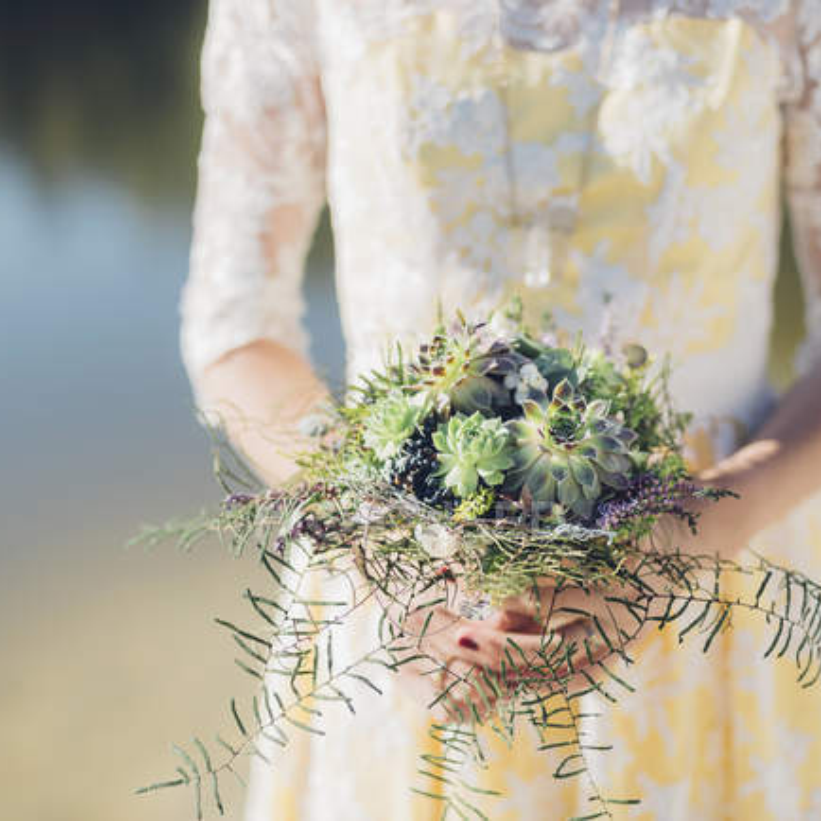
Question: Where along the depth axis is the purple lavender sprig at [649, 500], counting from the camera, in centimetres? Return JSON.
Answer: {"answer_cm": 88}

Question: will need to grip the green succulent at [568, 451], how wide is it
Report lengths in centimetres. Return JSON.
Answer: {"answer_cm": 6}

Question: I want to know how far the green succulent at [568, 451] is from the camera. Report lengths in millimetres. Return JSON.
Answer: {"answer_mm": 859}

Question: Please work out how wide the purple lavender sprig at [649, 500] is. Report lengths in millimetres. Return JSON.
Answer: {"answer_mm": 23}

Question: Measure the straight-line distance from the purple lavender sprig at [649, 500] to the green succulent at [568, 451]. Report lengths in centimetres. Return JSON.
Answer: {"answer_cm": 5}

